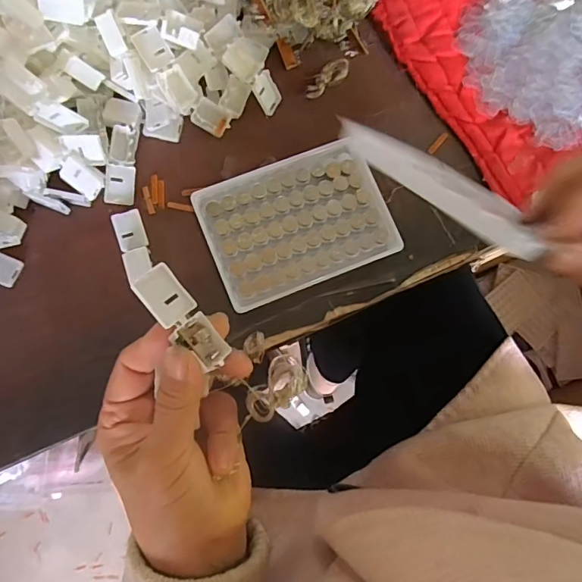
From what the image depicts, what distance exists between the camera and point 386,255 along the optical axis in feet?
1.109

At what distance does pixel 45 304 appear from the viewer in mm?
314

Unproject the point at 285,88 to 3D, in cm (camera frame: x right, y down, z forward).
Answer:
(-0.4, -15.6, 35.5)

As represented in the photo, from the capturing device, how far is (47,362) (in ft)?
1.009

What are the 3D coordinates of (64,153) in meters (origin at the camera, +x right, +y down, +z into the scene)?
(-0.149, -0.090, 0.303)

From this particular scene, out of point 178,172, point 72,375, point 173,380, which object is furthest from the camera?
point 178,172

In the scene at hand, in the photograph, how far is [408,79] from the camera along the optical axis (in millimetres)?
363

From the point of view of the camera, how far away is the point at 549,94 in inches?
14.21

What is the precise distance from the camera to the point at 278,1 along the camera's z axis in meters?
0.321

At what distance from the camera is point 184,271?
1.054 ft

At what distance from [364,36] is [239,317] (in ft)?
0.803

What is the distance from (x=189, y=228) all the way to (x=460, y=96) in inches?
9.14

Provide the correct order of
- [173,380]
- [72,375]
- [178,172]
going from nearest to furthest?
[173,380] → [72,375] → [178,172]

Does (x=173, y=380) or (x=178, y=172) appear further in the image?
(x=178, y=172)

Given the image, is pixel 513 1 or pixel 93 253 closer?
pixel 93 253

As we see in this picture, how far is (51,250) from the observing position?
1.058ft

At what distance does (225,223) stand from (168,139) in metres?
0.079

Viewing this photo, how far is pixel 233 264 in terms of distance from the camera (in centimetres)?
32.7

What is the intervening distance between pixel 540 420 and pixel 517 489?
0.081m

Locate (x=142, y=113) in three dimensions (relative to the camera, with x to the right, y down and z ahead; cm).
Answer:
(-10.9, -13.0, 33.7)

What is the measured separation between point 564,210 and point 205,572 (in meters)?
0.244

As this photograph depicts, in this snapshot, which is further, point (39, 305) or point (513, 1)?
point (513, 1)

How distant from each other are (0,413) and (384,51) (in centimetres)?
38.3
